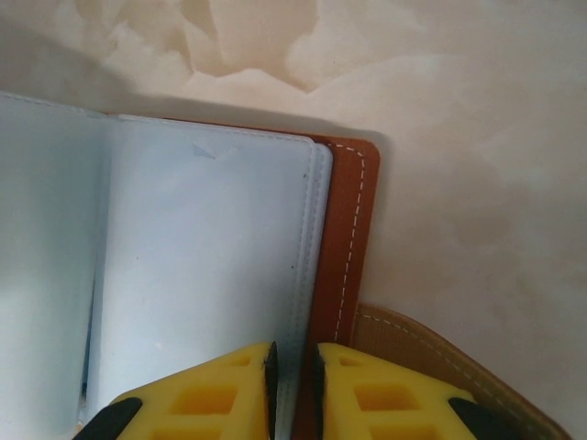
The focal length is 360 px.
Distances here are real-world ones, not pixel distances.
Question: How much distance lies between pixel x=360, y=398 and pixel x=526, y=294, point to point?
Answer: I'd say 4.7 cm.

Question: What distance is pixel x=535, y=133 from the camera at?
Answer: It's about 8.2 cm away.

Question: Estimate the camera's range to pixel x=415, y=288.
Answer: Roughly 9.0 cm from the viewpoint.

